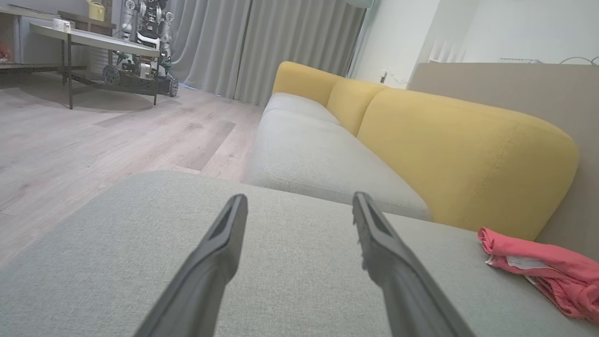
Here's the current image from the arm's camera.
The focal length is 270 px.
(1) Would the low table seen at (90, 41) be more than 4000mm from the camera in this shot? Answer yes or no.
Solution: no
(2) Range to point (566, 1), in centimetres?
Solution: 112.8cm
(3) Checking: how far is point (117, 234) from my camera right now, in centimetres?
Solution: 33.7cm
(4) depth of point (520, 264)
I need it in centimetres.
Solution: 45.5cm
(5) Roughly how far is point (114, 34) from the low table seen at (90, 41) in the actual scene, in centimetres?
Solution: 126.3cm
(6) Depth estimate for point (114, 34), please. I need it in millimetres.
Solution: 2647mm
